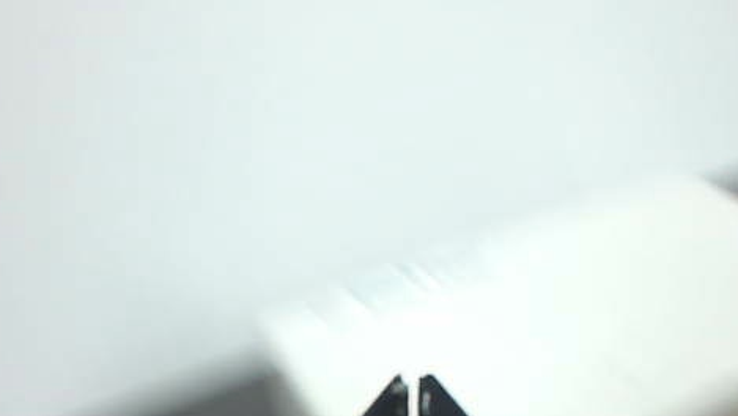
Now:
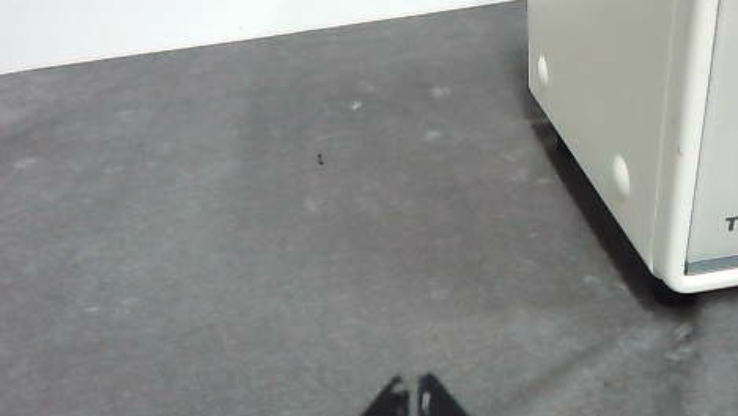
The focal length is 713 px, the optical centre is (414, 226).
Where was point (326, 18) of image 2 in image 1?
[108, 410]
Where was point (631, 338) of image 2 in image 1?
out of view
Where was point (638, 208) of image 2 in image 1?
out of view
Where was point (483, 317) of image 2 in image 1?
out of view
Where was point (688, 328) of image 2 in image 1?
out of view
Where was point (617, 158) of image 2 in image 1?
out of view
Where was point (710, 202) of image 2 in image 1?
out of view
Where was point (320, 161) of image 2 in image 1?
out of view
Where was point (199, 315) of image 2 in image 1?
out of view
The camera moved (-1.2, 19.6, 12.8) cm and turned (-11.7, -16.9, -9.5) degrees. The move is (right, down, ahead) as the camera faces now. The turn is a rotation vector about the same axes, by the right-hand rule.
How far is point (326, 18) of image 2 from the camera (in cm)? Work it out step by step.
In image 1: (108, 410)
Lens distortion: small
With the camera's turn undone = (108, 410) rotated by (11.7, 16.9, 9.5) degrees = (327, 221)
Parallax in y = 221 - 18 = 203 px
Pixels from centre = 221 - 226 = -5 px
Depth = (focal length · move down - pixels from centre · move ahead) / parallax = (713 · 19.6 - (-5) · 12.8) / 203 = (13974.8 - (-64)) / 203 = 14038.8 / 203 = 69.2 cm
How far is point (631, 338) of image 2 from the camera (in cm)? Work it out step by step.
In image 1: out of view, so can't triangulate
Estimated depth ≈ 29.9 cm
